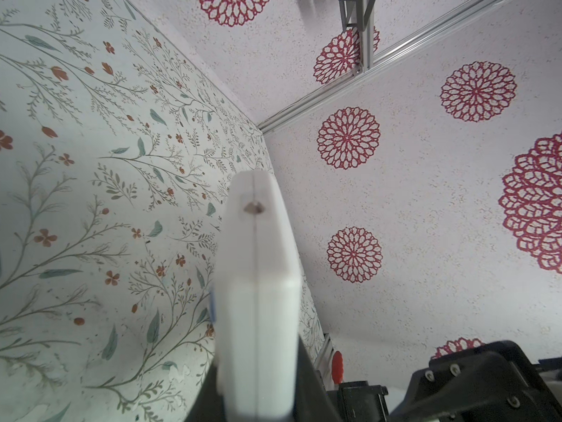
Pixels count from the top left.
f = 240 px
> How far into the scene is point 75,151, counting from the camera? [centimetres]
22.1
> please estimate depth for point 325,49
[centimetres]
70.8
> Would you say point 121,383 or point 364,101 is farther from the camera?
point 364,101
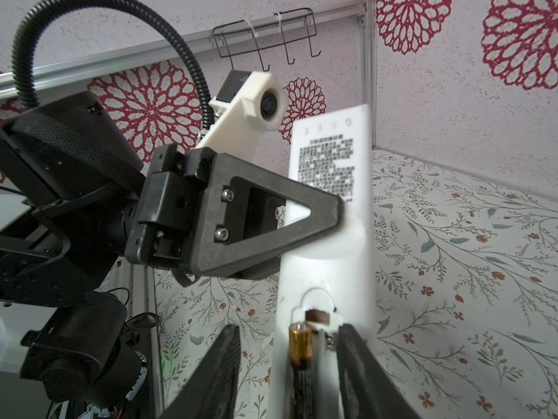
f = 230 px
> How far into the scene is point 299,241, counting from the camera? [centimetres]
11.6
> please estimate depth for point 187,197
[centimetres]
13.5
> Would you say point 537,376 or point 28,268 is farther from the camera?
point 537,376
